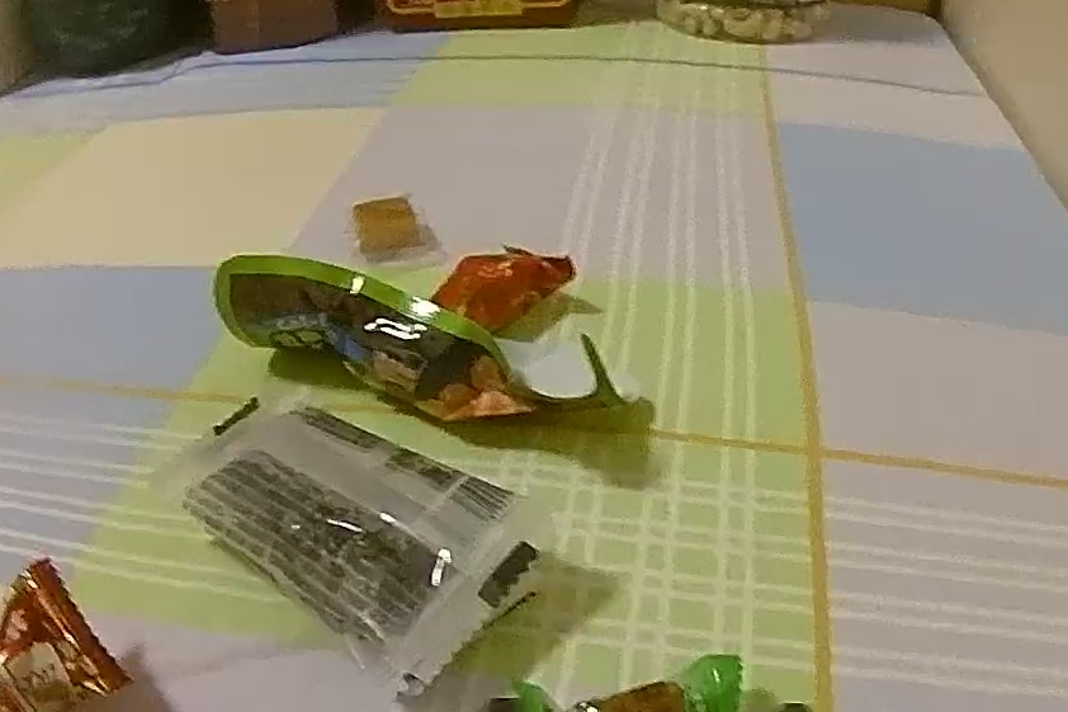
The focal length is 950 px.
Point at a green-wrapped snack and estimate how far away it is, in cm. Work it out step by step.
Position in the image: (414, 349)
Opposite edges: (404, 400), (433, 302)
Apparent size = √((433 − 404)² + (400 − 302)²) = 102 px
Actual size ≈ 2.6 cm
Depth = focal length × actual size / apparent size = 950 × 2.6 / 102 = 24.2 cm
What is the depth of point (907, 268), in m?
0.30
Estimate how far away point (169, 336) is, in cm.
27.0
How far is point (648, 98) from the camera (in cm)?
40.9
